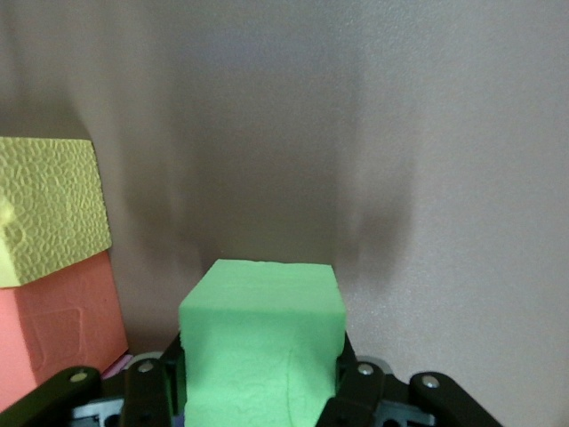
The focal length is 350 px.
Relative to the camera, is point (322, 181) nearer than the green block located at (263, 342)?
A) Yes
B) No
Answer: B
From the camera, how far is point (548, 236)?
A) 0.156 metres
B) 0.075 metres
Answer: A
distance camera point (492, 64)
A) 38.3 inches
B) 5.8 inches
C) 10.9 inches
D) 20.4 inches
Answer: B
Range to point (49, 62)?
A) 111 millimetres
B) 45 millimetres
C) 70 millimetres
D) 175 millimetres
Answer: D
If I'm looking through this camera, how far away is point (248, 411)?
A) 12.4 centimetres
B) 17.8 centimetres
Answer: A
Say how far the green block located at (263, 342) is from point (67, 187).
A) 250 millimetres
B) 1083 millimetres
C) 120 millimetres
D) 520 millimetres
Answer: C
